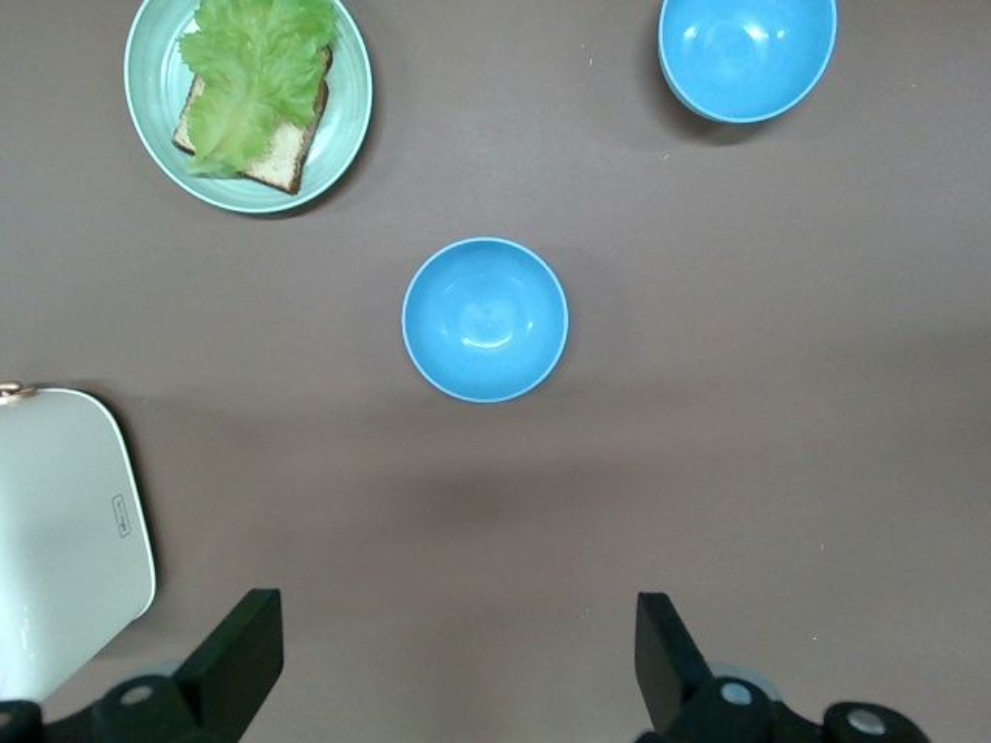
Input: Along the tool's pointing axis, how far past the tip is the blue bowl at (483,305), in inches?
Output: 14.4 in
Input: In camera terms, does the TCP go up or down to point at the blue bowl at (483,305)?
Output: up
